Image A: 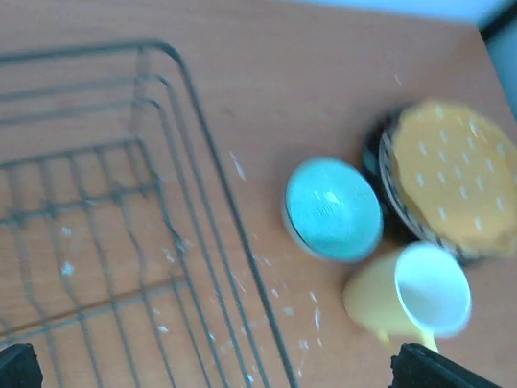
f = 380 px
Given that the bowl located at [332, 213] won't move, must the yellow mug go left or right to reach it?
left

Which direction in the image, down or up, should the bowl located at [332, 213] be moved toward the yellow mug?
down

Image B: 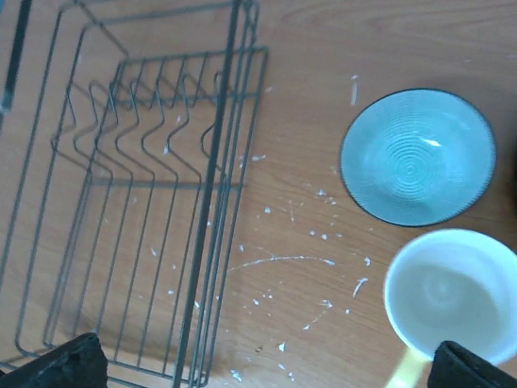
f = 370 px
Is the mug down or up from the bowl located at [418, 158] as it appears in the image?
down

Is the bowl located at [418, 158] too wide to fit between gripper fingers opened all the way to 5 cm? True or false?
true

